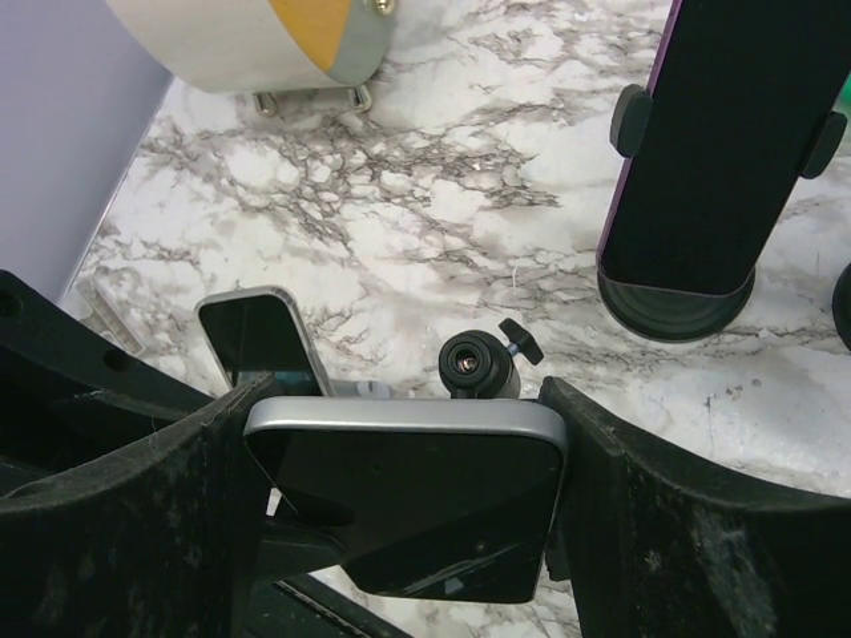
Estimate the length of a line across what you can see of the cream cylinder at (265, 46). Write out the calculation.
Physical span ~ 23.2 cm
Opposite edges: (142, 46), (387, 46)
Apparent span = 387 - 142 = 245 px
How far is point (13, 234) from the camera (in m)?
0.625
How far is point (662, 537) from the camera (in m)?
0.063
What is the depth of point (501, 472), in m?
0.120
